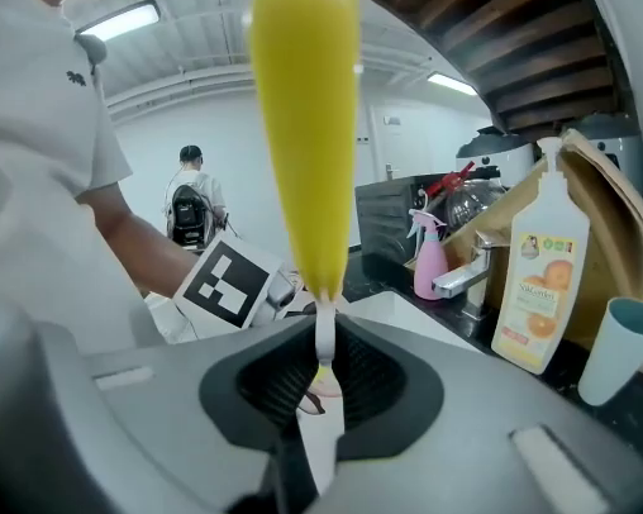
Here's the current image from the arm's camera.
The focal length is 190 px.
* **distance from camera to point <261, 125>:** 190.8 centimeters
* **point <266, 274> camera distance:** 16.3 centimeters
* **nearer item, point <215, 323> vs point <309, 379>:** point <309, 379>
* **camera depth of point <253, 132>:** 191.2 centimeters
